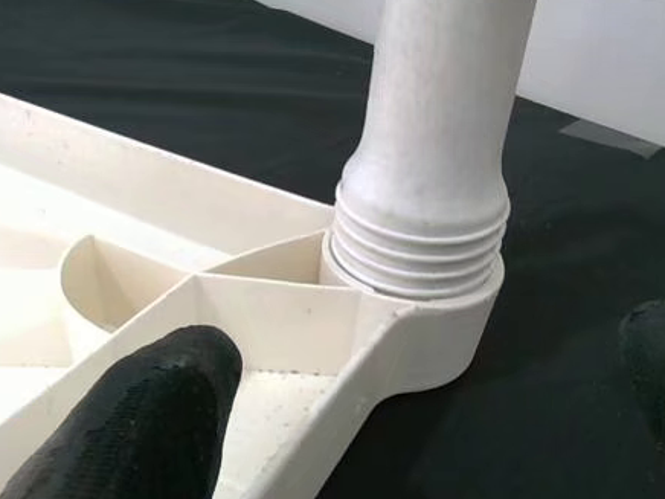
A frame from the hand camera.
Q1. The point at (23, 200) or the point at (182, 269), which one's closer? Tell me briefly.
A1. The point at (182, 269), it seems.

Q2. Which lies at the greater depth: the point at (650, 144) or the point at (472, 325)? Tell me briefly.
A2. The point at (650, 144), by depth.

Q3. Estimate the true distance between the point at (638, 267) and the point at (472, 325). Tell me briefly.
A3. 15.3 cm

